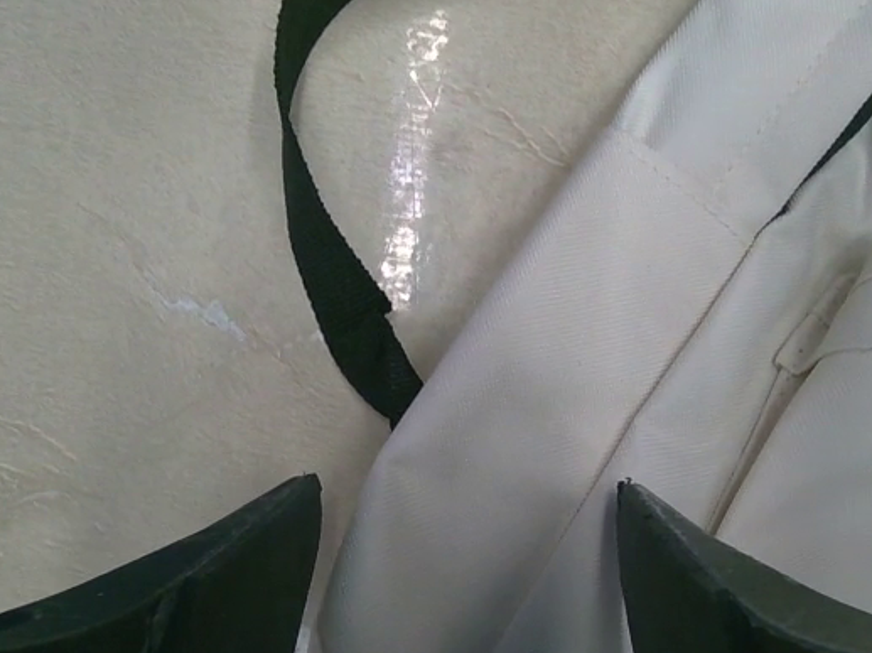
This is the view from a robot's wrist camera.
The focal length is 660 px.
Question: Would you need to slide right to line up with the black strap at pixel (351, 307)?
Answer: no

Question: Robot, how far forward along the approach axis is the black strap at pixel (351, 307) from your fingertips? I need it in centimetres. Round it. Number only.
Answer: 5

